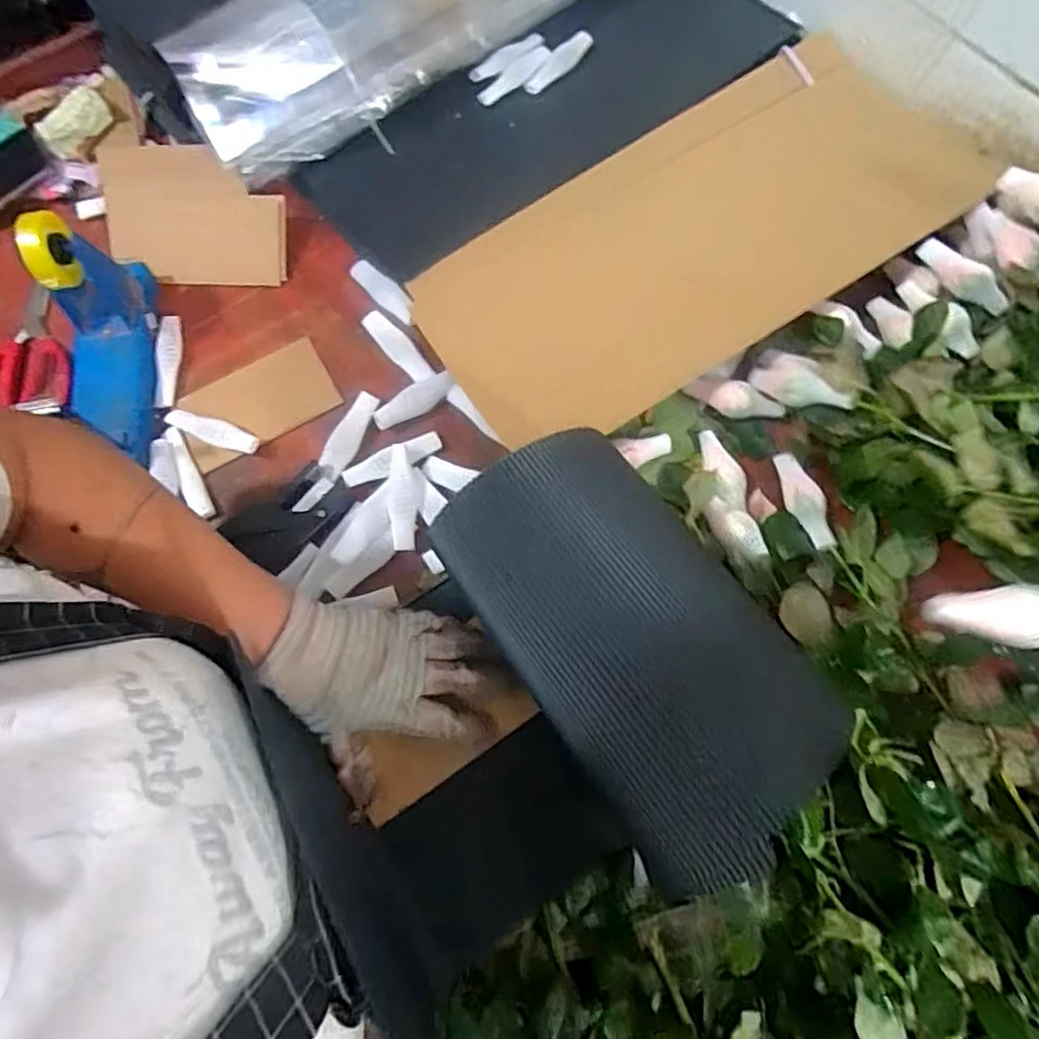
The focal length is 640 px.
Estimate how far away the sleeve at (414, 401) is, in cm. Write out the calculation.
Edges: (377, 427), (451, 377)
Physical span ≈ 7.9 cm
Span in pixels = √((451 - 377)² + (427 - 377)²) = 89 px
Distance from the camera = focal length × physical span / span in pixels = 640 × 7.9 / 89 = 56.8 cm
